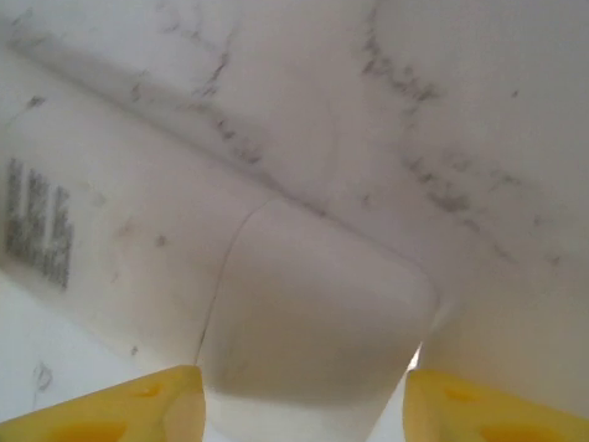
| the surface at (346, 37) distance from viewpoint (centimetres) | 8.2 |
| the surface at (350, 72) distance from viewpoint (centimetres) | 8.4 |
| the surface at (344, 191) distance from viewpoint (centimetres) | 9.1 |
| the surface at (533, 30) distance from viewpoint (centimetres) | 6.9 |
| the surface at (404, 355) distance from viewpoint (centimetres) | 8.4 |
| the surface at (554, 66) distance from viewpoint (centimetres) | 6.9 |
